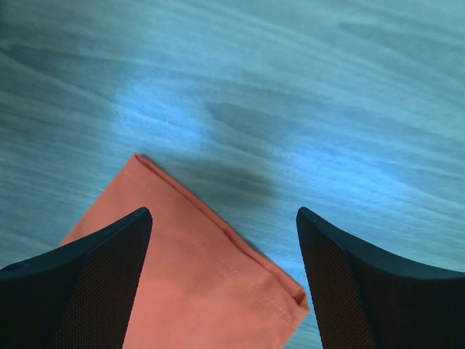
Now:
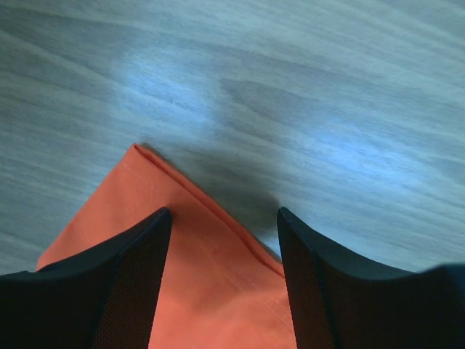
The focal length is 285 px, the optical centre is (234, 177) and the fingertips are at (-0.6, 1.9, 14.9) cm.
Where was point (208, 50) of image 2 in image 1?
[194, 80]
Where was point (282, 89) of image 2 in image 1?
[254, 108]
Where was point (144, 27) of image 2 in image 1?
[143, 62]
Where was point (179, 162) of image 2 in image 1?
[172, 169]
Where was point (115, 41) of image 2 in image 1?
[119, 73]
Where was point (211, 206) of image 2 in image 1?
[198, 205]
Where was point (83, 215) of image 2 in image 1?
[89, 216]
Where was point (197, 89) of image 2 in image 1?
[186, 110]
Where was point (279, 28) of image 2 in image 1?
[248, 62]
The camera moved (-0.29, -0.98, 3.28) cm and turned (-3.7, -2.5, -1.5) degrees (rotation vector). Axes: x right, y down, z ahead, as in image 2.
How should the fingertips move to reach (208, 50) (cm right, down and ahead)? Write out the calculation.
Match in image 1: (194, 80)
Lens distortion: small
Corrected for the turn = (194, 80) rotated by (3.7, 2.5, 1.5) degrees = (209, 59)
Shift in y = 59 - 50 = 9 px, too small to triangulate
Depth by eye: about 13.3 cm
Right of the camera = (x - centre x) * depth / focal length = (208 - 234) * 13.3 / 285 = -1.2 cm
Down from the camera = (y - centre y) * depth / focal length = (50 - 177) * 13.3 / 285 = -5.9 cm
Offset = (right, down, depth) - fingertips = (-1.2, -5.9, 13.3) - (-0.6, 1.9, 14.9) = (-0.6, -7.8, -1.6) cm
Between the fingers? no
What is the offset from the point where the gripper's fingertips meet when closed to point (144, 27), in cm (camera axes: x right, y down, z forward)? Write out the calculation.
Match in image 1: (143, 62)
Lens distortion: small
Corrected for the turn = (143, 62) rotated by (3.7, 2.5, 1.5) degrees = (157, 39)
Shift in x = 157 - 144 = 13 px
Pixels from centre = 157 - 234 = -77 px
Depth = (focal length * move right - pixels from centre * move ahead) / shift = (285 * (-0.29) - (-77) * 3.28) / 13 = (-82.65 - (-252.56)) / 13 = 169.91 / 13 = 13.1 cm
Right of the camera = (x - centre x) * depth / focal length = (144 - 234) * 13.1 / 285 = -4.1 cm
Down from the camera = (y - centre y) * depth / focal length = (27 - 177) * 13.1 / 285 = -6.9 cm
Offset = (right, down, depth) - fingertips = (-4.1, -6.9, 13.1) - (-0.6, 1.9, 14.9) = (-3.5, -8.8, -1.8) cm
Between the fingers? no
